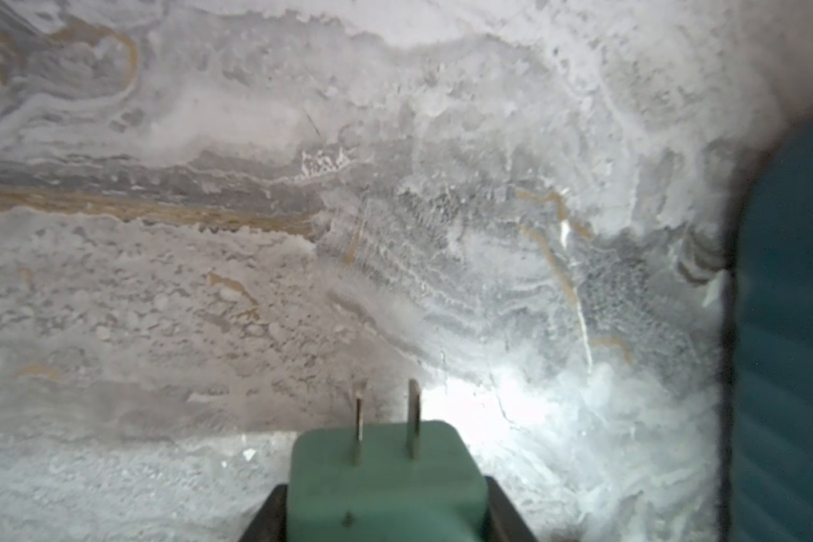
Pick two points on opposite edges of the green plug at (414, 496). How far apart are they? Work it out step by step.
Real span ≈ 3.9 cm
Opposite edges: (287, 496), (487, 496)
Apparent span = 487 - 287 = 200 px
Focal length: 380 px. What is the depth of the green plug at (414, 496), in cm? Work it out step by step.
Depth = focal length * real span / apparent span = 380 * 3.9 / 200 = 7.4 cm
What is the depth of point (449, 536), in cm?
7.5
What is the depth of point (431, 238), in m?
0.107
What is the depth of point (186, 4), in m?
0.084
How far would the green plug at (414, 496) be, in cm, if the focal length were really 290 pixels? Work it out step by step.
Depth = focal length * real span / apparent span = 290 * 3.9 / 200 = 5.7 cm
